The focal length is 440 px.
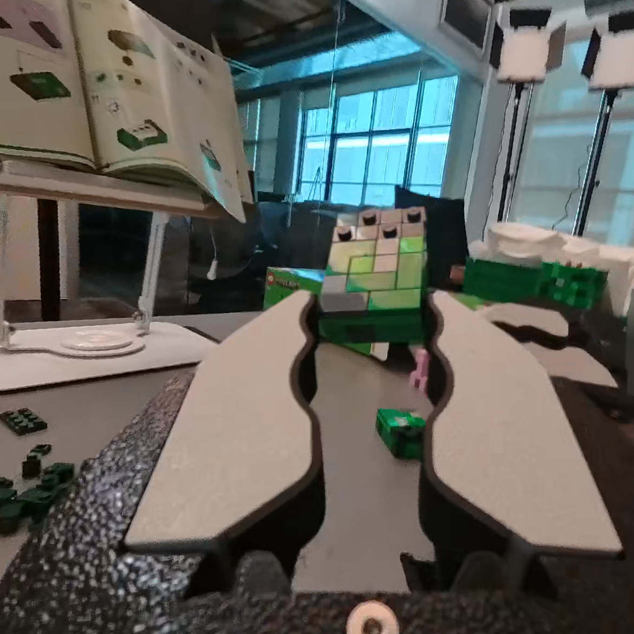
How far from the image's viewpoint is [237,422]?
0.083m

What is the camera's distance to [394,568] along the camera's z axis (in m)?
0.202

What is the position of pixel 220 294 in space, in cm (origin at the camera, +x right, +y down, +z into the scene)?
(-67.2, -16.0, 333.8)

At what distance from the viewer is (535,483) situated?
0.217 feet

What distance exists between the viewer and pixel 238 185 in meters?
0.547

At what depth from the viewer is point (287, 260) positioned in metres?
3.966

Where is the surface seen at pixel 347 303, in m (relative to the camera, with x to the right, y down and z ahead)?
(0.011, -0.004, 0.133)

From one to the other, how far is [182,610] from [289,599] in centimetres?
1.2

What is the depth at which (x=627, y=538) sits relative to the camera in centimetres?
5.7

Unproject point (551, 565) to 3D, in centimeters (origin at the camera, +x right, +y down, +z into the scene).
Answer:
(3.3, 3.4, 5.6)

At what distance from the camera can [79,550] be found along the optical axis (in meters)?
0.064

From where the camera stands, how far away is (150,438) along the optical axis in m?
0.082

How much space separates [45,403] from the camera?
1.150ft
